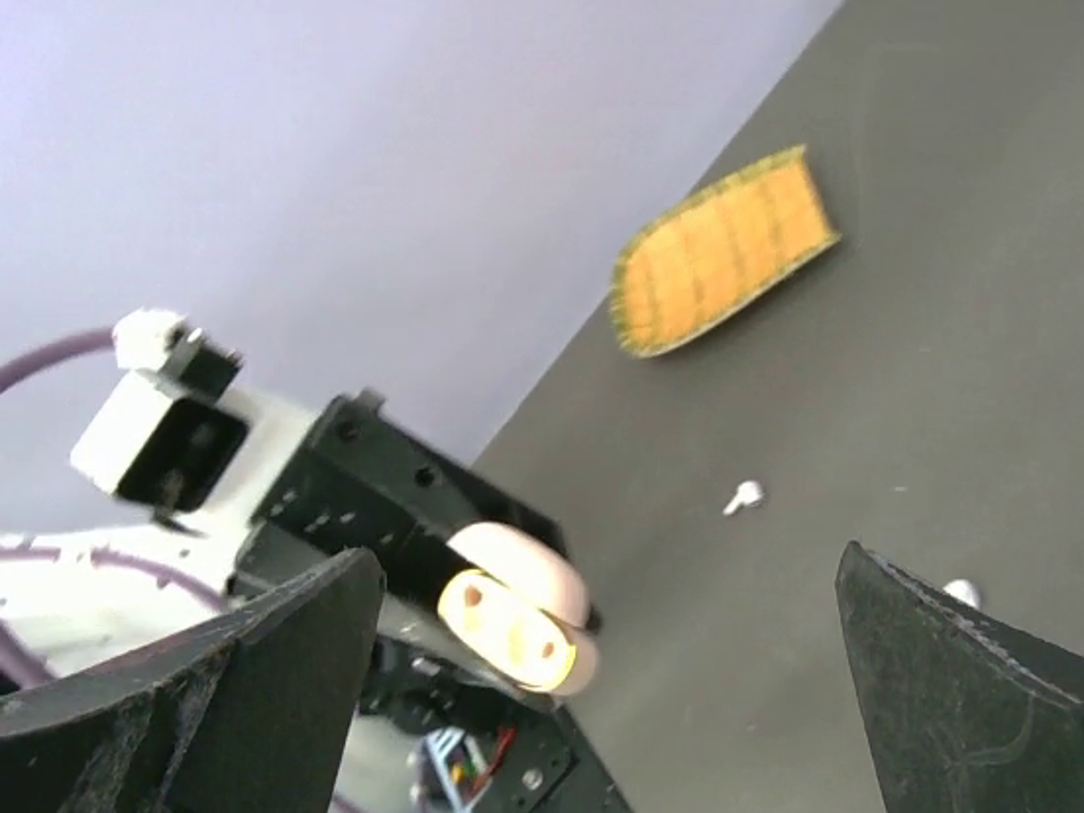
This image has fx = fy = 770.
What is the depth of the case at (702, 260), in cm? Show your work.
Physical size ~ 21.3 cm
Edge pixels: (612, 321), (815, 186)
Size in pixels = sqrt((815 - 612)**2 + (321 - 186)**2) = 244 px
Distance from the camera = focal length * physical size / size in pixels = 770 * 21.3 / 244 = 67.2 cm
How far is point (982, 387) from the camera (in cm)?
50.4
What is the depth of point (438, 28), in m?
0.649
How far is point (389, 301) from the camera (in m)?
0.738
